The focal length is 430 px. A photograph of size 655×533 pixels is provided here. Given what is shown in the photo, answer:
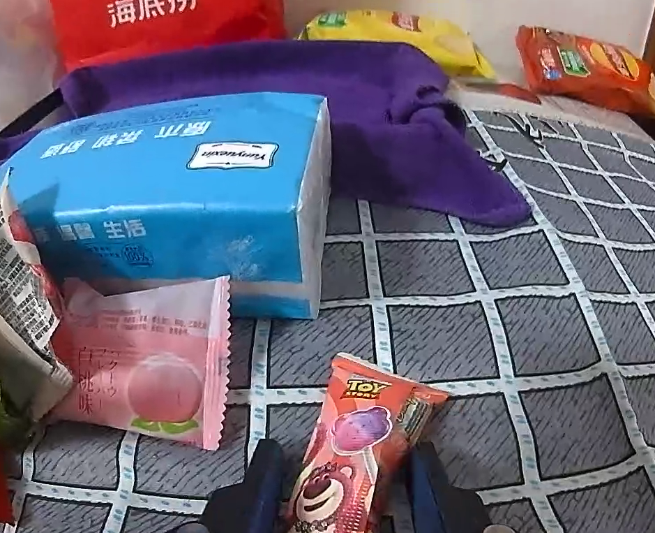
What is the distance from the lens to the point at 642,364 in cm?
13.3

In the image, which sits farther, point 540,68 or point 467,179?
point 540,68

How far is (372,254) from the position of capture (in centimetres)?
18.2

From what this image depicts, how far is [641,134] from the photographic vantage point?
1.131 ft

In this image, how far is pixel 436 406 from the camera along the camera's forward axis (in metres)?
0.126

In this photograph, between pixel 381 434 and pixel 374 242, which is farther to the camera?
pixel 374 242

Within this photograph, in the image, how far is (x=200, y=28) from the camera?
35.2 cm

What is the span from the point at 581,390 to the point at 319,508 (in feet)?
0.335

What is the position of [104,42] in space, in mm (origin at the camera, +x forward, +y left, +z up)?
(357, 225, 240)

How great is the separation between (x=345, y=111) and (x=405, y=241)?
136 mm

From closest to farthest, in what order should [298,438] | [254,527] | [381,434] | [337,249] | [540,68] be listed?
[254,527]
[381,434]
[298,438]
[337,249]
[540,68]

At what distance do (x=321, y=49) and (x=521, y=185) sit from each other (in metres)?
0.228

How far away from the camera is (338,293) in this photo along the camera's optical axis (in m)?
0.166

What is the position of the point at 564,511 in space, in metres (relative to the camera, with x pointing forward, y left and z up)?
(0.096, -0.070, -0.068)

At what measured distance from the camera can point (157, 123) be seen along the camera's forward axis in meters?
0.155

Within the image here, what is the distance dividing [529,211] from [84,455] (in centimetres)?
21.6

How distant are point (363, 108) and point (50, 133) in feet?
0.643

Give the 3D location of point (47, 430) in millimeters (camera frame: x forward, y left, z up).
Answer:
(122, 101, -53)

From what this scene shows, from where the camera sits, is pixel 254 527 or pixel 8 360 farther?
pixel 8 360

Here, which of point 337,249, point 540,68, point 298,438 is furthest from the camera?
point 540,68

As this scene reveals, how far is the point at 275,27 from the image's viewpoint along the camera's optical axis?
0.373 m

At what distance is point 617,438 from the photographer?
0.112 metres

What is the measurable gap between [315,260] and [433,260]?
0.056m
